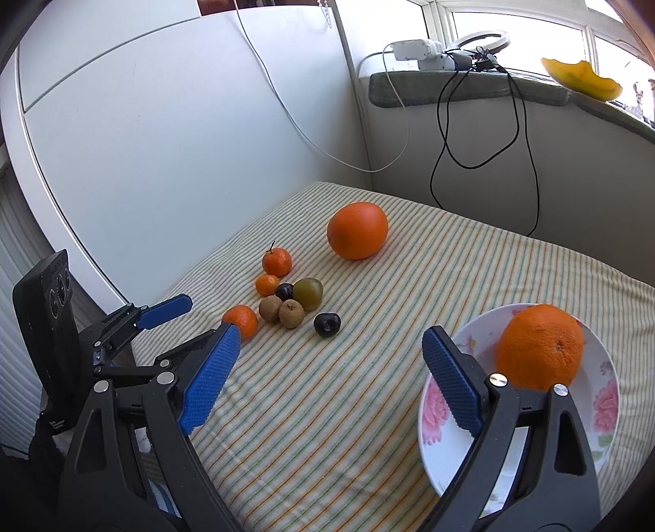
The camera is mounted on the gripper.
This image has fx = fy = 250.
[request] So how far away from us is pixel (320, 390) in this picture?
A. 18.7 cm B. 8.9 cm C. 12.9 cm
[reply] A. 18.7 cm
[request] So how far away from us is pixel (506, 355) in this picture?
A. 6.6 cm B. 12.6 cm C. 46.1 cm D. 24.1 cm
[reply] B. 12.6 cm
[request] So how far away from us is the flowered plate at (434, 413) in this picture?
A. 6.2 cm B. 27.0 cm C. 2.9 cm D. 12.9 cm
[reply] D. 12.9 cm
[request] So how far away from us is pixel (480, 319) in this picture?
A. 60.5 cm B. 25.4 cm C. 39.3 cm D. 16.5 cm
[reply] D. 16.5 cm
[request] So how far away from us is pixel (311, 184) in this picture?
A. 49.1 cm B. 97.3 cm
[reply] A. 49.1 cm
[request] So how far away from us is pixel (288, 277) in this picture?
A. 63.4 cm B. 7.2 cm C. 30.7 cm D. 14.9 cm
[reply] C. 30.7 cm
